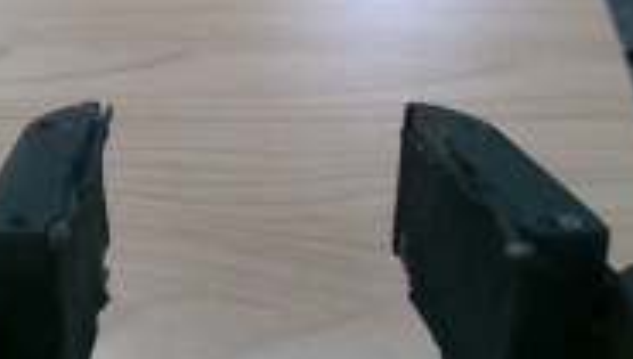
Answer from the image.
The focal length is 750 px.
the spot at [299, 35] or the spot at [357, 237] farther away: The spot at [299, 35].
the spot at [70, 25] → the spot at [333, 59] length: 0.099m.
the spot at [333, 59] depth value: 0.259m.
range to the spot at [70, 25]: 0.266m.
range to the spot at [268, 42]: 0.263m.
